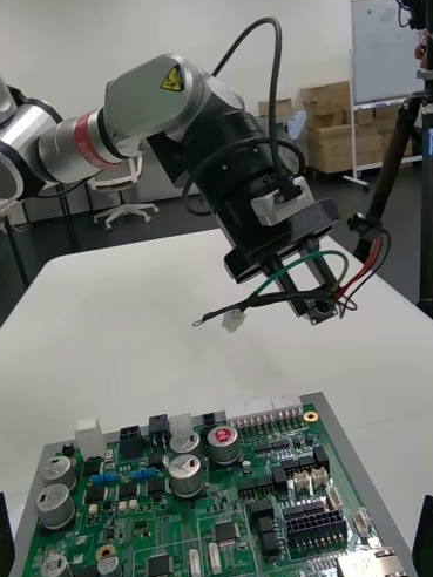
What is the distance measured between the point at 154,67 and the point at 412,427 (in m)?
0.44

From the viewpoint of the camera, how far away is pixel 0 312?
2.90 meters

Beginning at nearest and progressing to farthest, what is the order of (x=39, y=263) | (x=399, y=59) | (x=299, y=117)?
(x=39, y=263)
(x=399, y=59)
(x=299, y=117)

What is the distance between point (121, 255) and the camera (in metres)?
1.21

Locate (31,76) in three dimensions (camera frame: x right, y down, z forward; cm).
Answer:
(-183.6, -210.0, 452.3)

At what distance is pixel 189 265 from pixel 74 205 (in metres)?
4.15

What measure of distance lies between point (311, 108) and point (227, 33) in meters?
1.12

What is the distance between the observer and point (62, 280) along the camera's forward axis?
109.4 centimetres

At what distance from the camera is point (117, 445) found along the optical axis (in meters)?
0.30

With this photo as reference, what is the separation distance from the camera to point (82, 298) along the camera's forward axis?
963 millimetres

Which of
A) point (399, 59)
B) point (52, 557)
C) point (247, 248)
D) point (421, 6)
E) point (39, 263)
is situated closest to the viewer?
point (52, 557)

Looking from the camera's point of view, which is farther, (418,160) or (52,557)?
(418,160)

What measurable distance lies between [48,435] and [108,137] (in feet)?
1.15

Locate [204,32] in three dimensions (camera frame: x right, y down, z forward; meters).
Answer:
(-0.117, -2.541, 4.516)

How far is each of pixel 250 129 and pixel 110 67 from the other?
471.5 cm

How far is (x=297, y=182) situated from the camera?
1.258 ft

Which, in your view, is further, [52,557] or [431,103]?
[431,103]

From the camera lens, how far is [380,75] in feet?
13.77

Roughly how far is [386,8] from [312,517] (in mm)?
4789

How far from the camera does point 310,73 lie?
472.9cm

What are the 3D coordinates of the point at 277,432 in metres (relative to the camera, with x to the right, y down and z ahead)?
(0.038, 0.090, 0.290)

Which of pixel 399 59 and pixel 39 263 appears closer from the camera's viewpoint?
pixel 39 263

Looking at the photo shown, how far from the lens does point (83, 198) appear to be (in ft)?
15.85
